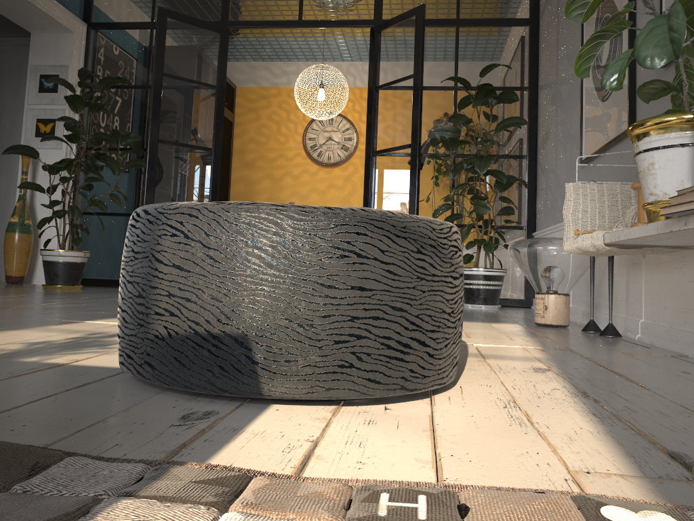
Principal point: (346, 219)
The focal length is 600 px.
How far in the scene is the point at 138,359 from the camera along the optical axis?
1.06 meters

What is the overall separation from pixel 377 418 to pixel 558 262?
2.08m

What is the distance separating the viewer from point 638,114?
2570 millimetres

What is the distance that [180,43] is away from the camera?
5.01m

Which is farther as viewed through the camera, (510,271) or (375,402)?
(510,271)

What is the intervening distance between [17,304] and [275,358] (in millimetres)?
2399

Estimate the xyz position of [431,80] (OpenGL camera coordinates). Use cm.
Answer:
(71, 117, -504)

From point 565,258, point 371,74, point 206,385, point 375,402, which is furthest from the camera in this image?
point 371,74

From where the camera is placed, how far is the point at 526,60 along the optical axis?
495cm

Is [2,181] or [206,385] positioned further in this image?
[2,181]

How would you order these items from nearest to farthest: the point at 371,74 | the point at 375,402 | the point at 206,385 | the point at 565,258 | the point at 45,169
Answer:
1. the point at 206,385
2. the point at 375,402
3. the point at 565,258
4. the point at 45,169
5. the point at 371,74

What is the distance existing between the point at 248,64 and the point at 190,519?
8.02 m

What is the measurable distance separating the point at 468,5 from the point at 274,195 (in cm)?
373

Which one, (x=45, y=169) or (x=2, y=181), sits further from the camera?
(x=2, y=181)

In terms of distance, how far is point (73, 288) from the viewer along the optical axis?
14.8 feet

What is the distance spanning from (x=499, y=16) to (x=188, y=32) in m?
2.62

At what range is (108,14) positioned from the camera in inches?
215

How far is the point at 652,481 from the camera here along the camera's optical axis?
698mm

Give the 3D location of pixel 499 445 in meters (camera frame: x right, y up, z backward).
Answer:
(0.21, -0.31, -0.82)

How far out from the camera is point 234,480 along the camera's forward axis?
0.59 metres

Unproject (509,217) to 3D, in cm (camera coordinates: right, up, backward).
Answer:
(132, 2, -485)

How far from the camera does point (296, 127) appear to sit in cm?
790

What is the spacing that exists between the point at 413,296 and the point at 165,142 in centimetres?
423
